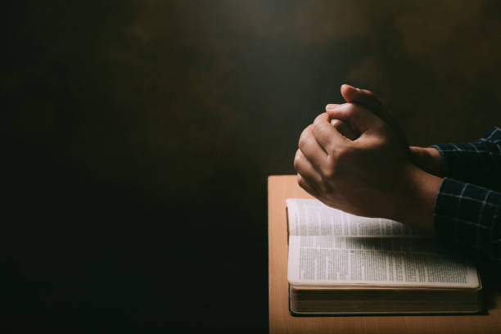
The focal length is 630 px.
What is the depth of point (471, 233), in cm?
68.3
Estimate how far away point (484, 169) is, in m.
0.825
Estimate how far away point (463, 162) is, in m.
0.819
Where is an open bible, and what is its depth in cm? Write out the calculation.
Pixel: (370, 266)
Edges: (290, 246), (478, 292)
Span in the image = sqrt((478 - 290)**2 + (292 - 246)**2) = 194 px
True span ~ 21.0 cm
Distance from the camera = focal length * true span / span in the image = 630 * 21.0 / 194 = 68.2 cm
